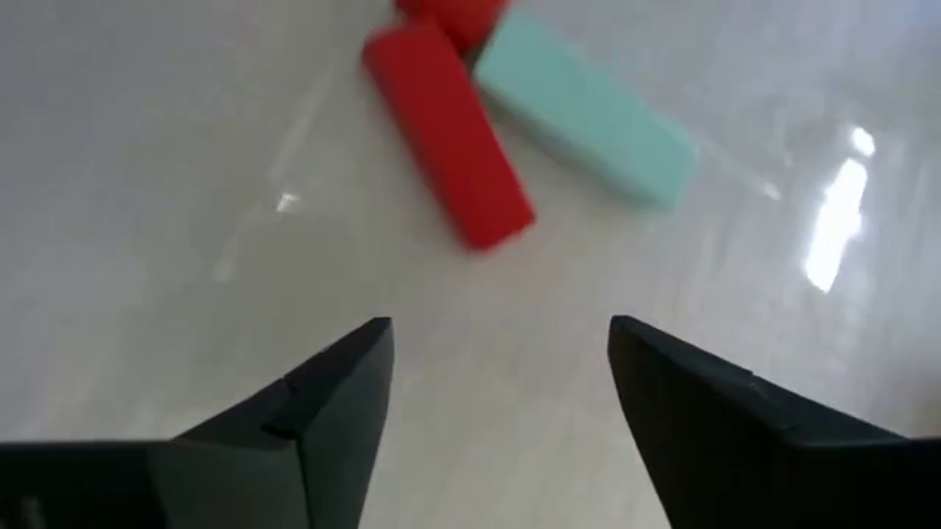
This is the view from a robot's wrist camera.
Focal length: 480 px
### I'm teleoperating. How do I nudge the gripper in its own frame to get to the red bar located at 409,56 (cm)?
The hand-frame displacement from the fingertips to the red bar located at 409,56 is 2.8 cm to the left, 6.3 cm up and 5.8 cm forward.

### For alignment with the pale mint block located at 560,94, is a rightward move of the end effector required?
Yep

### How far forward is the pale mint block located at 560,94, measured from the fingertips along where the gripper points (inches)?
2.8 in along the approach axis.

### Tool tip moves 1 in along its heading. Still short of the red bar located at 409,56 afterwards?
Yep

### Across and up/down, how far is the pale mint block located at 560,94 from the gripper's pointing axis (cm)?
It's 2.0 cm to the right and 5.2 cm up in the gripper's frame.

